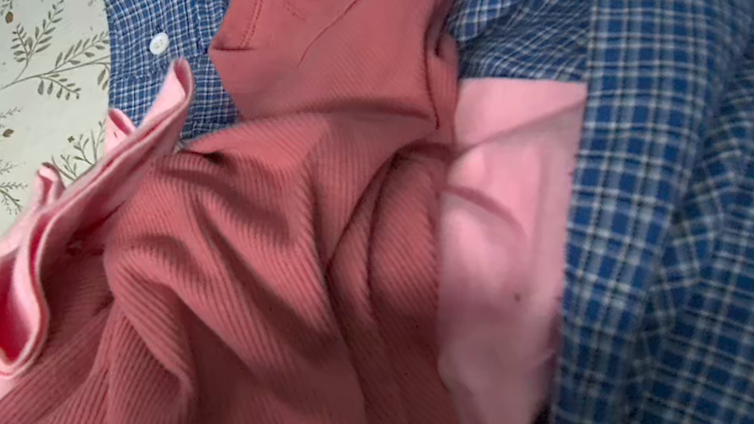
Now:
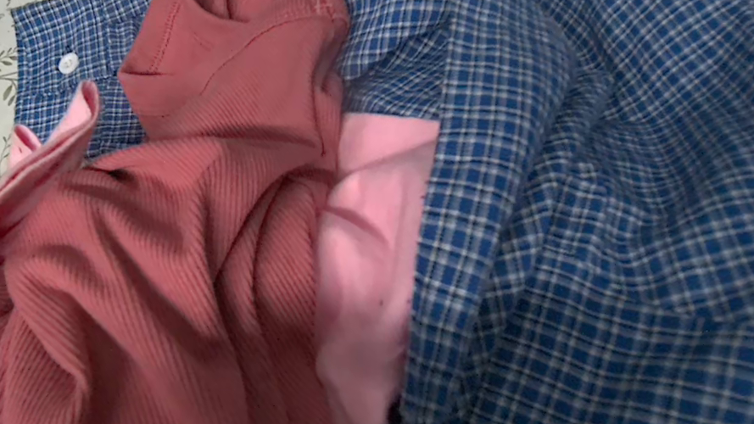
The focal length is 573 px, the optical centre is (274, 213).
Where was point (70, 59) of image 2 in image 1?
[161, 39]
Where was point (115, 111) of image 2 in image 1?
[207, 90]
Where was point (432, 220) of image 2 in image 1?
[584, 201]
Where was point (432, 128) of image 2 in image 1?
[573, 91]
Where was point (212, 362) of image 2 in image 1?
[325, 363]
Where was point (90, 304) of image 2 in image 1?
[192, 298]
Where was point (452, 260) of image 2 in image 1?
[612, 249]
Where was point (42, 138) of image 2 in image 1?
[136, 122]
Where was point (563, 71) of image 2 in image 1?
[744, 13]
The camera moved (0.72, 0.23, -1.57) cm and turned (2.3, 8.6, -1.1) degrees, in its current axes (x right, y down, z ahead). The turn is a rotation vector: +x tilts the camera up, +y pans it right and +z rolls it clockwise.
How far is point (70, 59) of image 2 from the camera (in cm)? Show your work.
In image 1: (161, 39)
Lens distortion: small, but non-square pixels can throw off triangulation
Depth by eye ≈ 32.6 cm
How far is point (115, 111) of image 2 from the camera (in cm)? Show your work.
In image 1: (207, 90)
Lens distortion: small, but non-square pixels can throw off triangulation
Depth by eye ≈ 30.8 cm
